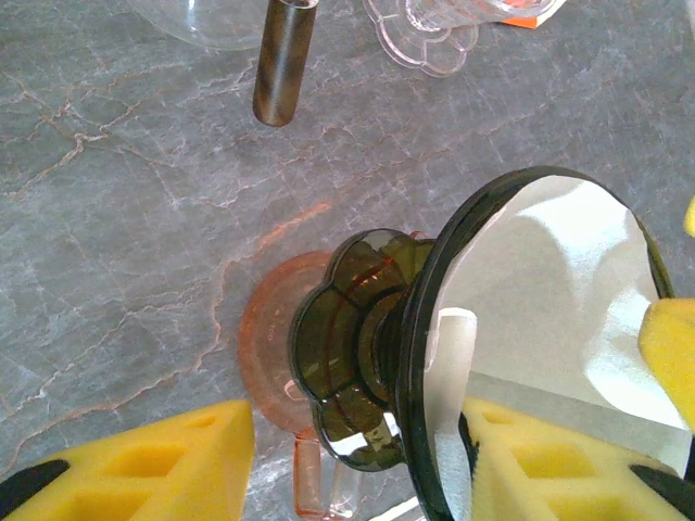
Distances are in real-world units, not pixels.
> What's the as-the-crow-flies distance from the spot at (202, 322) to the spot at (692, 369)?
Approximately 201 millimeters
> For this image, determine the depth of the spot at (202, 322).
Approximately 225 millimeters
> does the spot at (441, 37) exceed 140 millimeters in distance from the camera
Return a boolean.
True
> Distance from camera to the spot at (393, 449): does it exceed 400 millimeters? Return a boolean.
False
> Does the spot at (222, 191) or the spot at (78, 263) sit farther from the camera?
The spot at (222, 191)
